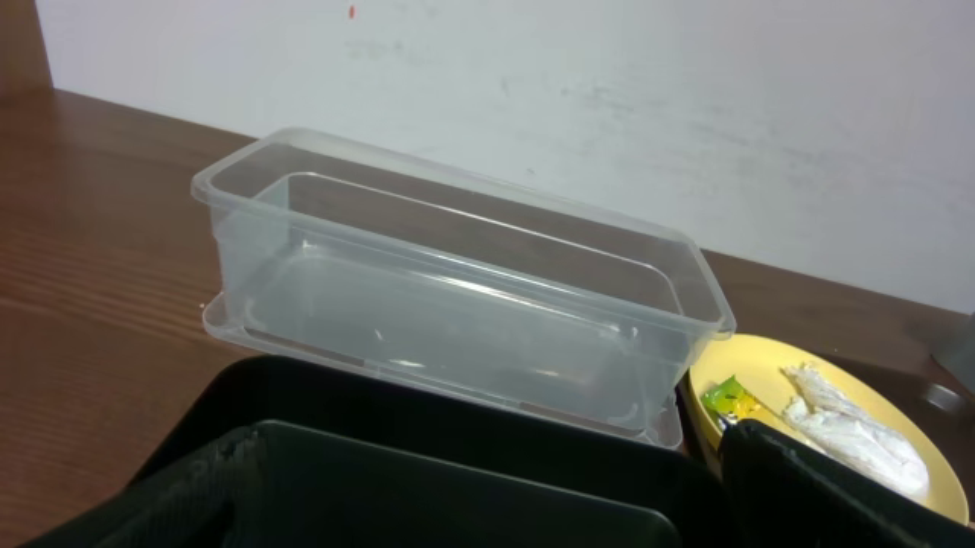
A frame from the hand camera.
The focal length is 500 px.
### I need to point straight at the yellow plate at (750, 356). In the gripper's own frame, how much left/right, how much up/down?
right 21.9 centimeters and down 17.3 centimeters

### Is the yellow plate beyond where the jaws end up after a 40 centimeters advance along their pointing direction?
no

